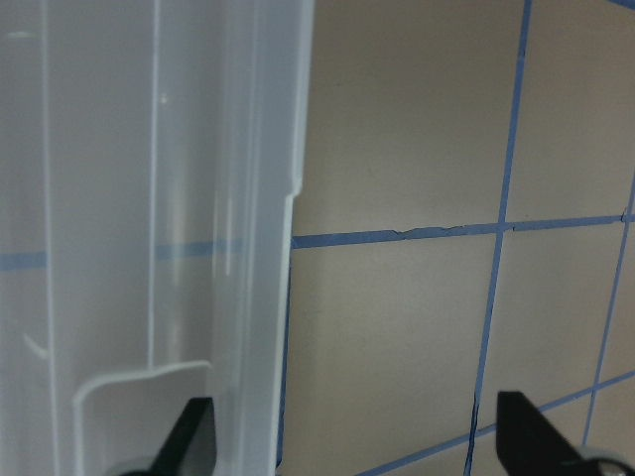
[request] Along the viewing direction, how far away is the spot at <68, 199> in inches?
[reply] 10.5 inches
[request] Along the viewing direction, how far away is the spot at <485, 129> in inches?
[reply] 16.3 inches
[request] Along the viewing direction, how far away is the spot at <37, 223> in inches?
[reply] 10.3 inches
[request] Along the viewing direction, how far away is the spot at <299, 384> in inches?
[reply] 14.8 inches
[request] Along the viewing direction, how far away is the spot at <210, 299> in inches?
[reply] 12.8 inches
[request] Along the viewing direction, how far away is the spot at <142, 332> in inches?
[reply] 12.1 inches
